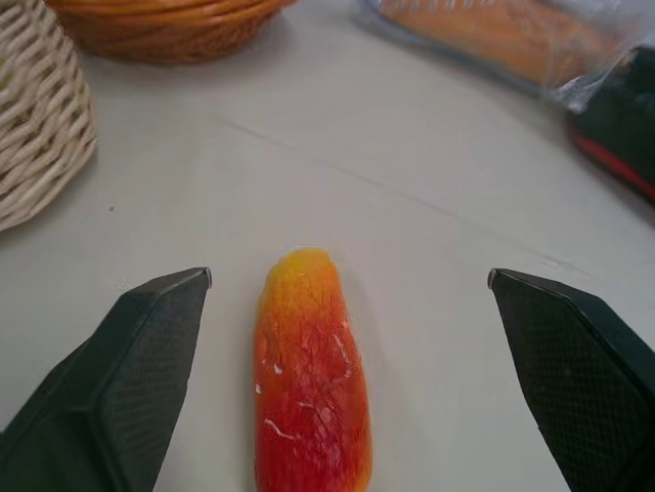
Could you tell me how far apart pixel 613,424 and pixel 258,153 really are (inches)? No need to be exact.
10 in.

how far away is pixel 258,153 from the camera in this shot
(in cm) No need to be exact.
27 cm.

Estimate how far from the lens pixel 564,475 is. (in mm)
72 mm.

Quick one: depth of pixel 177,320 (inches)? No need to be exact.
3 in.

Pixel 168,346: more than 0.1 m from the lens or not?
Nope.

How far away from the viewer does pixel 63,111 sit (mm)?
199 mm.

